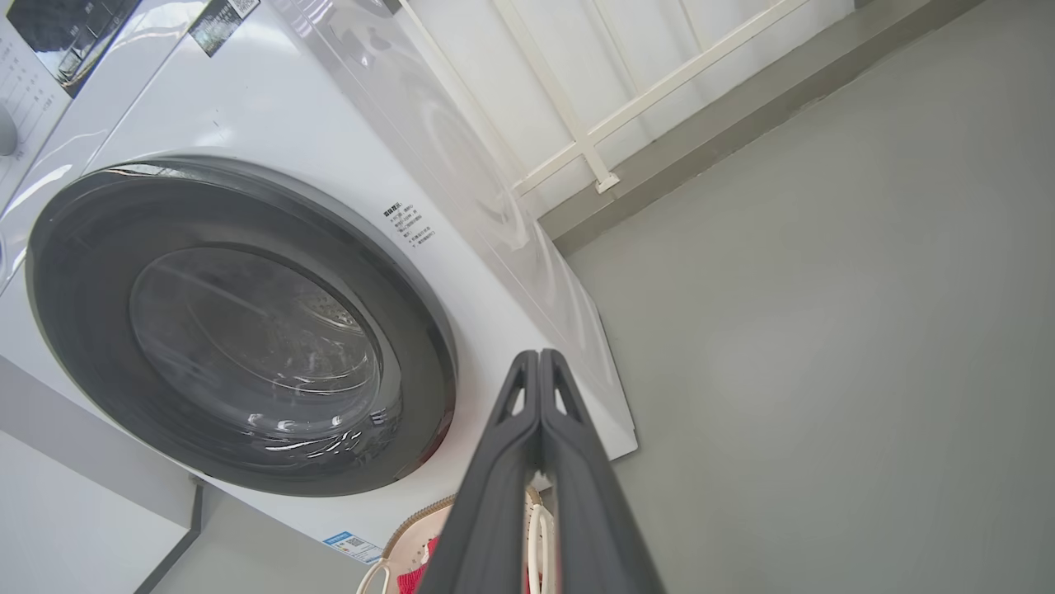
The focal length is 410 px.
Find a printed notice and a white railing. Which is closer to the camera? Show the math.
Printed notice: pixel (408, 221), depth ≈ 40.2 cm
White railing: pixel (588, 137), depth ≈ 120.1 cm
Comparison: 40.2 < 120.1
Closer: printed notice
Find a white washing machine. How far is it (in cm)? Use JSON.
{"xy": [188, 151], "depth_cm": 36.4}
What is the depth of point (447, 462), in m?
0.603
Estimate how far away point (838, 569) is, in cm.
38.1
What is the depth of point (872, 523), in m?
0.389
